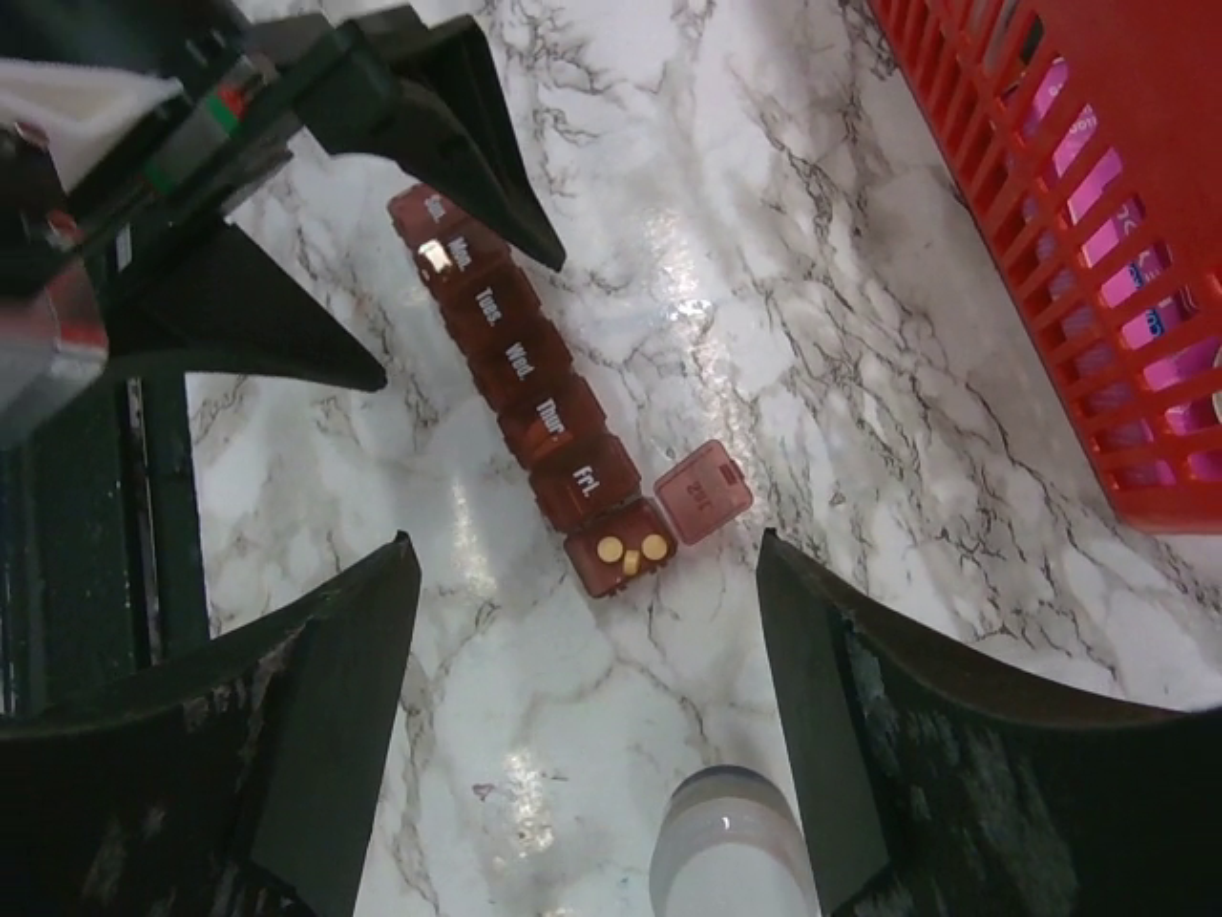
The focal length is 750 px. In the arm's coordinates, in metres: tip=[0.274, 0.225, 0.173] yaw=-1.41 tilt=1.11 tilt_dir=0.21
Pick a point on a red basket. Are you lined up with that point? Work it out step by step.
Red basket: pixel (1138, 58)
Going straight down, the gripper lands at: (643, 604)
Offset right in the picture ≈ 0.135 m
Offset up in the picture ≈ 0.122 m
Picture right, in the arm's axes = (cos(yaw), sin(yaw)) = (cos(-1.41), sin(-1.41)) = (0.160, -0.987)
Picture up, in the arm's axes = (-sin(yaw), cos(yaw)) = (0.987, 0.160)
Move = offset right × picture right + offset up × picture up = 0.135 × (0.160, -0.987) + 0.122 × (0.987, 0.160) = (0.142, -0.114) m
New position = tip + move = (0.274, 0.225) + (0.142, -0.114) = (0.416, 0.111) m
Distance to move = √(0.142² + (-0.114)²) = 0.182 m
Lined up (within 0.02 m)? 0.182 ≥ 0.02, so no
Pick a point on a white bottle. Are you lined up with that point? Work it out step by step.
White bottle: pixel (732, 858)
Going straight down, the gripper lands at: (643, 604)
Offset right in the picture ≈ 0.029 m
Offset up in the picture ≈ -0.073 m
Picture right, in the arm's axes = (cos(yaw), sin(yaw)) = (cos(-1.41), sin(-1.41)) = (0.160, -0.987)
Picture up, in the arm's axes = (-sin(yaw), cos(yaw)) = (0.987, 0.160)
Move = offset right × picture right + offset up × picture up = 0.029 × (0.160, -0.987) + (-0.073) × (0.987, 0.160) = (-0.067, -0.040) m
New position = tip + move = (0.274, 0.225) + (-0.067, -0.040) = (0.207, 0.185) m
Distance to move = √((-0.067)² + (-0.040)²) = 0.078 m
Lined up (within 0.02 m)? 0.078 ≥ 0.02, so no
